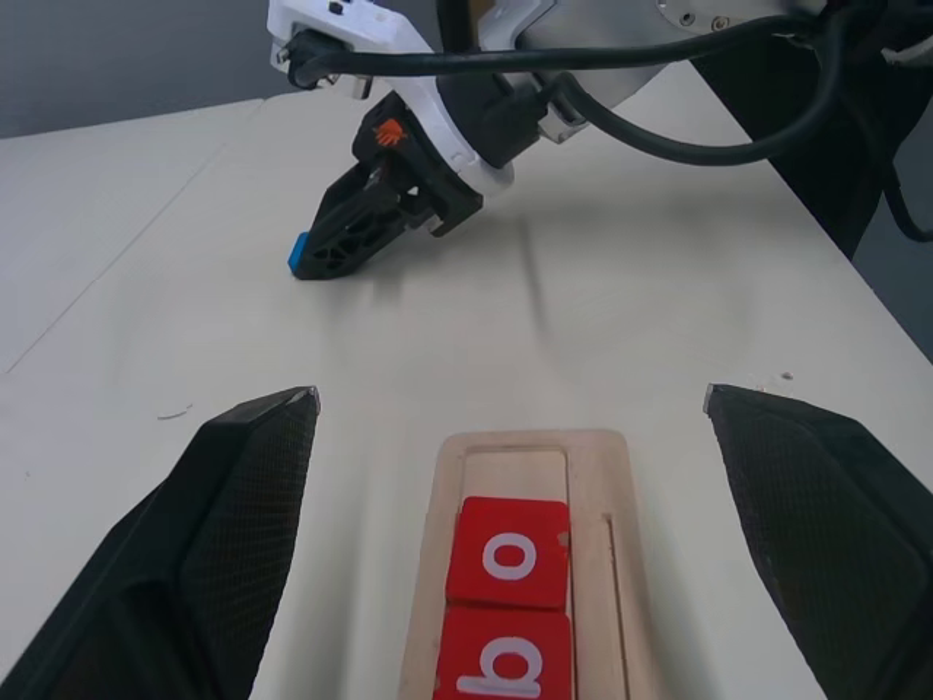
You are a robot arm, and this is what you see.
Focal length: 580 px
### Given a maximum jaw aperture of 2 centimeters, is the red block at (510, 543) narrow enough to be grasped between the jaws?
no

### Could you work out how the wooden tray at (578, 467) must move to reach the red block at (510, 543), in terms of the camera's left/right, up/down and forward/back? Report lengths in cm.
left 2.2 centimeters, then down 1.6 centimeters, then back 2.4 centimeters

